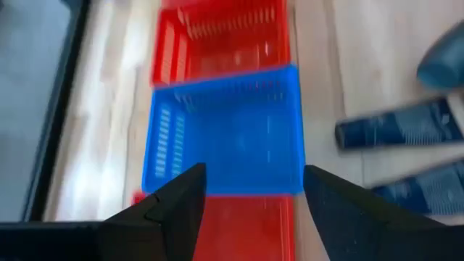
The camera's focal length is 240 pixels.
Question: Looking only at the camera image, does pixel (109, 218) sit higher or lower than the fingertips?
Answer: Lower.

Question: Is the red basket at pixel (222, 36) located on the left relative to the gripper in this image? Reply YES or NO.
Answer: YES.

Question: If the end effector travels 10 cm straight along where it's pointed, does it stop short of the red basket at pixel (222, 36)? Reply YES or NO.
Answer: YES.

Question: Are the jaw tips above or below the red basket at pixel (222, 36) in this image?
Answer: Below.

